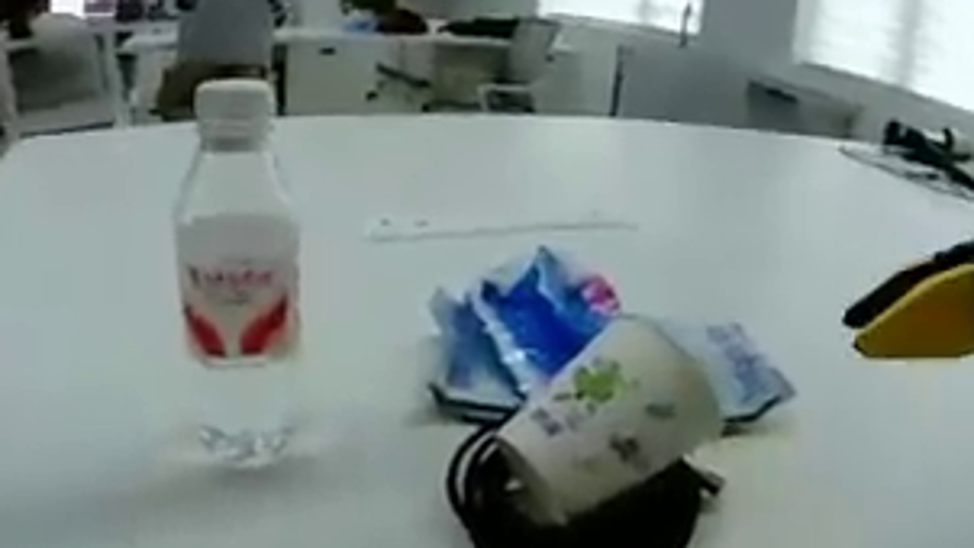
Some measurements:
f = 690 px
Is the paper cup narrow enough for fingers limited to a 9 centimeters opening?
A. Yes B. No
A.
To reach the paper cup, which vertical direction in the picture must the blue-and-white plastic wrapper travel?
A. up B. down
B.
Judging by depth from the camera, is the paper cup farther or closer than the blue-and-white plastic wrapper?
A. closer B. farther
A.
